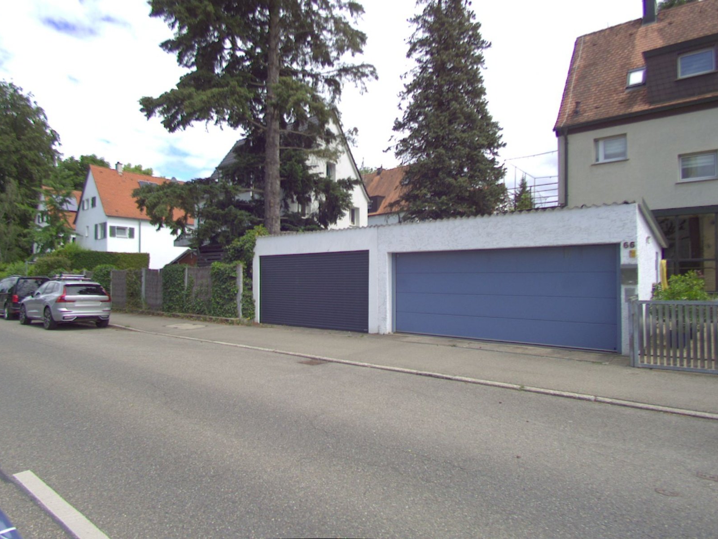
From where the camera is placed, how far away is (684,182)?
14.7m

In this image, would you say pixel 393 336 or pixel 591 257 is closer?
pixel 591 257

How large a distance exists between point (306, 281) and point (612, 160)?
1120cm

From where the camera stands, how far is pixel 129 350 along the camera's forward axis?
10.7 meters

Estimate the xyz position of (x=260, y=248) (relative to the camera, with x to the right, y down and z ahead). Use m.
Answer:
(-3.46, -0.72, 15.52)

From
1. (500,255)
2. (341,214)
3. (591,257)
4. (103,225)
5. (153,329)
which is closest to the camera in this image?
(591,257)

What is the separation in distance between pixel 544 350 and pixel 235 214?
13571mm

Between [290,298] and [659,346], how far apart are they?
32.8ft

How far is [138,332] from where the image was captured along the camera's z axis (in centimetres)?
1488

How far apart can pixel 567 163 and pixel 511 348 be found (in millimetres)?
9148

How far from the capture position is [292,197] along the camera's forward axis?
928 inches

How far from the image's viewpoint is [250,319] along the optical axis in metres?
15.5

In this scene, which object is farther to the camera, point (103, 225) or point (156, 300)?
point (103, 225)

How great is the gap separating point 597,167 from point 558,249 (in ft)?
25.2

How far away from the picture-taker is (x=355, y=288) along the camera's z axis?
43.1 ft

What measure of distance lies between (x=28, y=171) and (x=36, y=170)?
2.30 metres

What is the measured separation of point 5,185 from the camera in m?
50.6

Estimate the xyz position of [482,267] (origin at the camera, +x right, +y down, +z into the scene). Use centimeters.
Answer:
(297, -5, 1115)

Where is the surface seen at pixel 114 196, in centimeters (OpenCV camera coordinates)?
(-2235, -644, 3933)

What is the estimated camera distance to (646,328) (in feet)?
26.5

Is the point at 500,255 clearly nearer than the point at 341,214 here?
Yes

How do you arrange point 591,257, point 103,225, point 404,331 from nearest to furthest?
point 591,257 < point 404,331 < point 103,225

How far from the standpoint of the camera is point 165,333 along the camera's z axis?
14.7 metres
